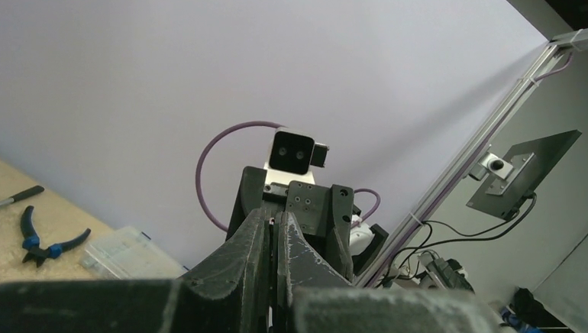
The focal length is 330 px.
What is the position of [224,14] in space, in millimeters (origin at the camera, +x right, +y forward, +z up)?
(-147, 688, 321)

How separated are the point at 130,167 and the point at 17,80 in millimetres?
300

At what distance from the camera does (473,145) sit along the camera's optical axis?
76.2cm

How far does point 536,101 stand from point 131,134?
281.5 cm

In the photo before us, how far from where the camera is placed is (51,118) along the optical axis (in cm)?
71.8

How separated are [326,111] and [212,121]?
0.841 feet

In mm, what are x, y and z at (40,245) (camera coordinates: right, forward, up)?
(-440, 562, -137)

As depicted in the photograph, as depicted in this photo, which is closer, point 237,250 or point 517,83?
point 237,250

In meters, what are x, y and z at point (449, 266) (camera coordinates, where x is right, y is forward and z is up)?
(0.433, 0.914, -0.280)

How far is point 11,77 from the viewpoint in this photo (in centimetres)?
70.0

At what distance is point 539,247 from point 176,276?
3116 millimetres

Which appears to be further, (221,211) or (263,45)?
(221,211)

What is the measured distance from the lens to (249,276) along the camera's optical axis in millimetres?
79

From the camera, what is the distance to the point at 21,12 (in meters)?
0.675

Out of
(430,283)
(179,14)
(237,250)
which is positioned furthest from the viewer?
(430,283)

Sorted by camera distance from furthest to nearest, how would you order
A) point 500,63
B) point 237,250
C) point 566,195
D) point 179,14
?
point 566,195 → point 500,63 → point 179,14 → point 237,250

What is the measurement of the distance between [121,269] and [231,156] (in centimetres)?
31.5

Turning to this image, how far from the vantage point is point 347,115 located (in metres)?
0.743

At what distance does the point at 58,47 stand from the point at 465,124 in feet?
3.018

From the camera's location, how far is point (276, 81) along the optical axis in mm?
721

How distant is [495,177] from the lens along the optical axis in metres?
0.773

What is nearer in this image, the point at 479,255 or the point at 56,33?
the point at 56,33

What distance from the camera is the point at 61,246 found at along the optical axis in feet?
1.850
